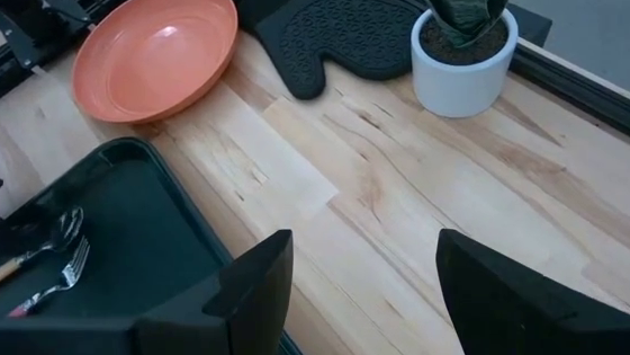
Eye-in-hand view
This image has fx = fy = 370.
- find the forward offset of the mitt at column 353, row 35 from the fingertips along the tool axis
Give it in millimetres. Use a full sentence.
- Moving straight along its axis, the tool tip reaches the level of the mitt at column 353, row 35 after 400 mm.
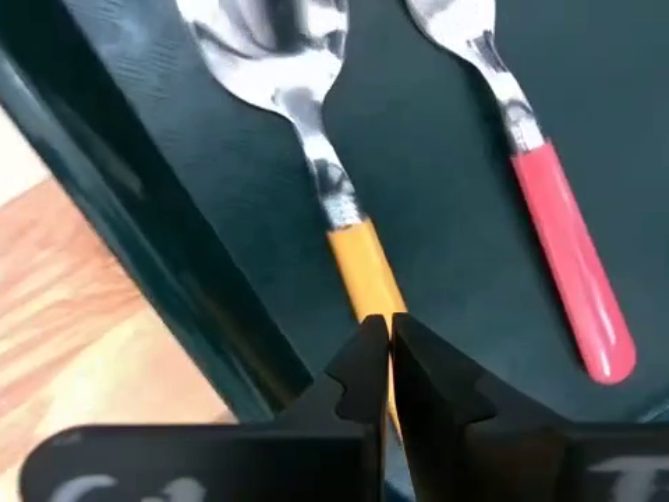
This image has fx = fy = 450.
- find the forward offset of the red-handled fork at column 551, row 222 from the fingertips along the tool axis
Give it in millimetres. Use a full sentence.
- Moving straight along its axis, the tool tip reaches the level of the red-handled fork at column 551, row 222 after 42 mm.
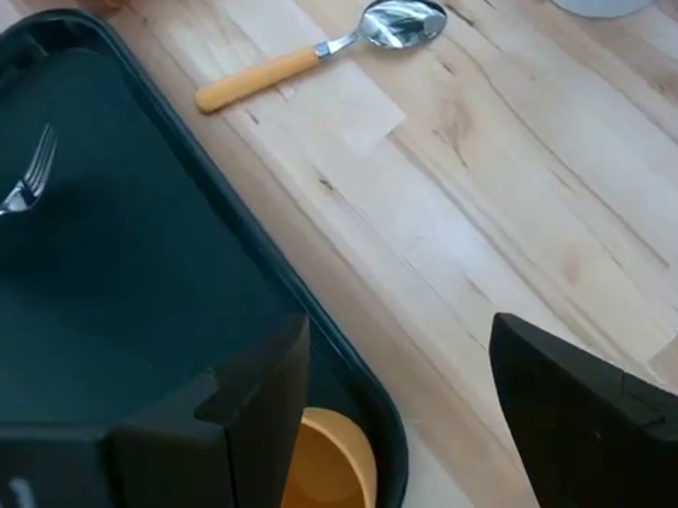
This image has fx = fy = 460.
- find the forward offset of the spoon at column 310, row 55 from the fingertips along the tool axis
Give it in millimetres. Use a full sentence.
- Moving straight along its axis, the tool tip reaches the level of the spoon at column 310, row 55 after 266 mm.
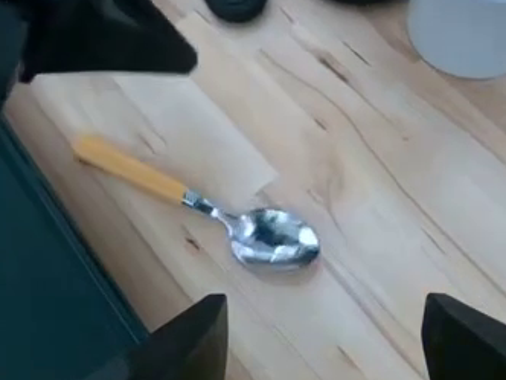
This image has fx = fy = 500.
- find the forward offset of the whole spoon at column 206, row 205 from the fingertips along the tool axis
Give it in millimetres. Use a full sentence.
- Moving straight along its axis, the tool tip reaches the level of the whole spoon at column 206, row 205 after 217 mm.
